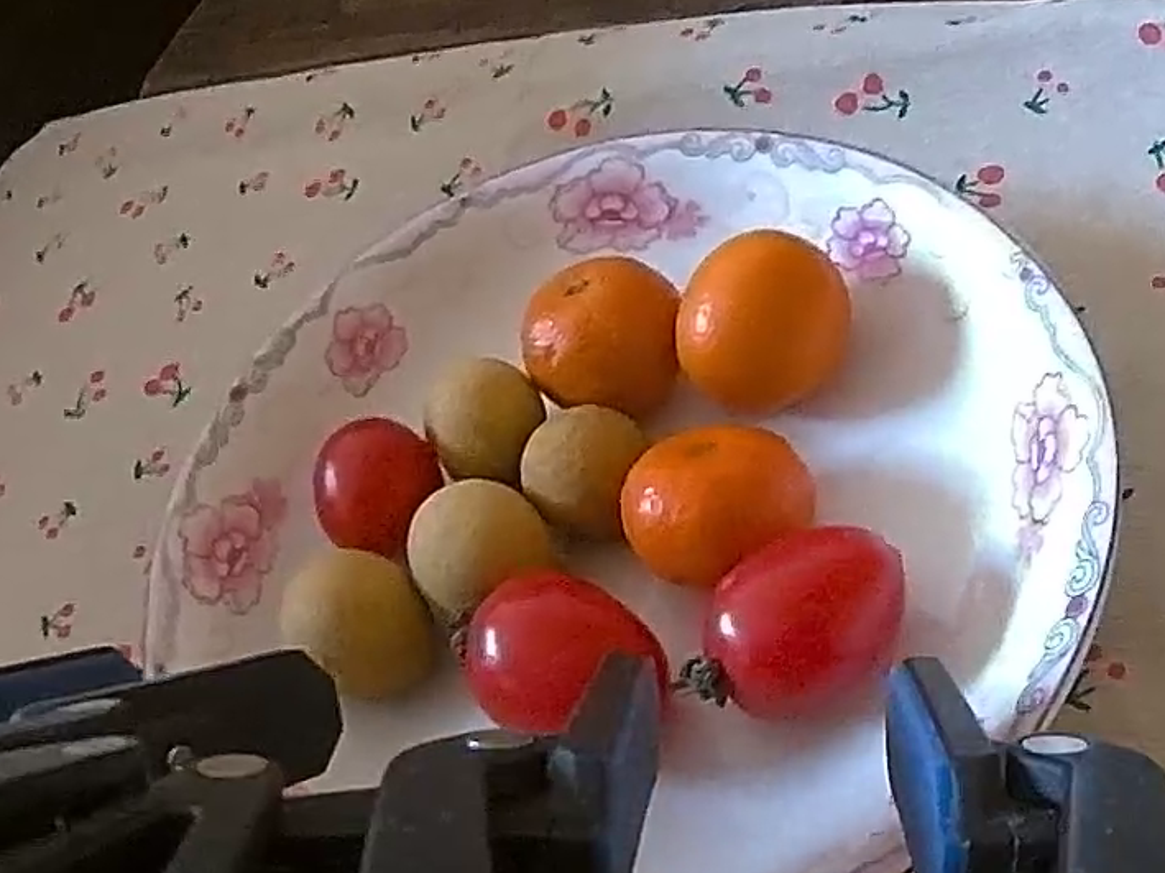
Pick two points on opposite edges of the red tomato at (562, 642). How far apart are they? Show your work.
True size ≈ 3.0 cm
Edge pixels: (468, 681), (632, 614)
Size in pixels = √((632 − 468)² + (681 − 614)²) = 177 px
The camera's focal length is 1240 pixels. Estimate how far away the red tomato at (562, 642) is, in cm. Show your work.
Depth = focal length × true size / size in pixels = 1240 × 3.0 / 177 = 21.0 cm
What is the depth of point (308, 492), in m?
0.248
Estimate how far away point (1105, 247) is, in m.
0.261
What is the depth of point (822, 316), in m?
0.230
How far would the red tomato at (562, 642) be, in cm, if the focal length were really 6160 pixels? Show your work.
Depth = focal length × true size / size in pixels = 6160 × 3.0 / 177 = 104.4 cm
